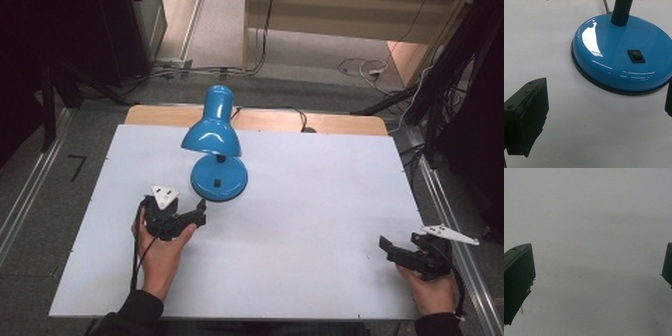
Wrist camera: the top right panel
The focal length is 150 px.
| measured depth of the small black switch near column 637, row 56 (millimeters) | 172 |
| camera-to-pixel column 577, row 129 distance (millimeters) | 141 |
| pixel column 565, row 155 observed depth (millimeters) | 127 |
| pixel column 582, row 156 observed depth (millimeters) | 127 |
| estimated depth of pixel column 623, row 80 (millimeters) | 161 |
| sensor-to-pixel column 565, row 62 distance (millimeters) | 195 |
| camera-to-pixel column 670, row 128 distance (millimeters) | 149 |
